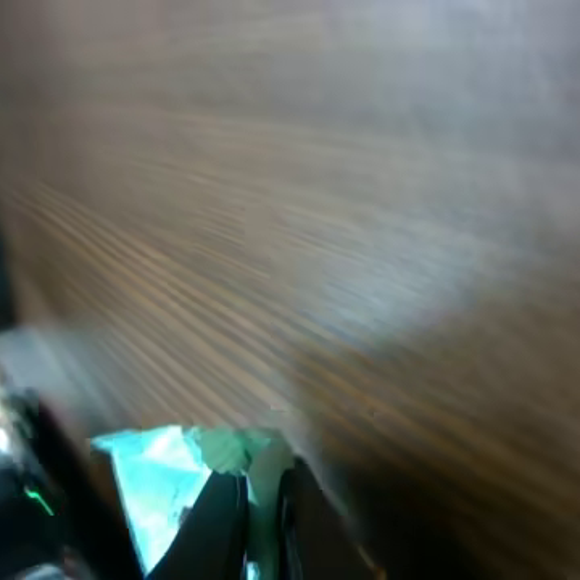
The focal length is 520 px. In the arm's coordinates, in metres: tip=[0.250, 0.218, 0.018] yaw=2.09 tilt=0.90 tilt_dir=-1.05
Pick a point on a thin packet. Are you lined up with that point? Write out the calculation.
Thin packet: pixel (166, 474)
Where the gripper would land if lowered straight down: (380, 413)
Gap right in the image ~ -0.022 m
Gap up in the image ~ -0.010 m
Image right, in the arm's axes = (cos(yaw), sin(yaw)) = (cos(2.09), sin(2.09)) = (-0.496, 0.868)
Image up, in the arm's axes = (-sin(yaw), cos(yaw)) = (-0.868, -0.496)
Move = gap right * image right + gap up * image up = -0.022 * (-0.496, 0.868) + (-0.010) * (-0.868, -0.496) = (0.020, -0.014) m
New position = tip + move = (0.250, 0.218) + (0.020, -0.014) = (0.270, 0.204) m
Length of the move = sqrt(0.020**2 + (-0.014)**2) = 0.024 m
Lined up (within 0.02 m)? 0.024 >= 0.02, so no
